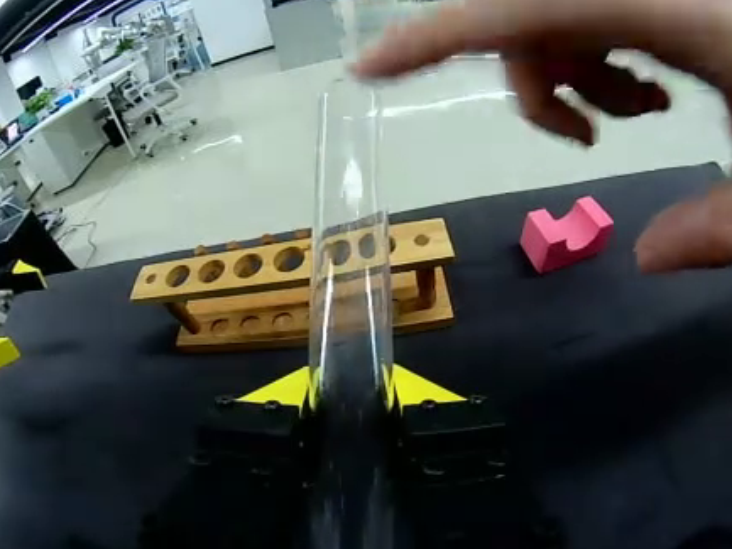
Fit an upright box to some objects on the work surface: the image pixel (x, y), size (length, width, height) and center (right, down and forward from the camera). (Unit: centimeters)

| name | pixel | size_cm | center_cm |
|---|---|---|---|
| pink foam block | [551, 244] | [8.3, 4.0, 3.8] | [18.2, -3.0, 28.7] |

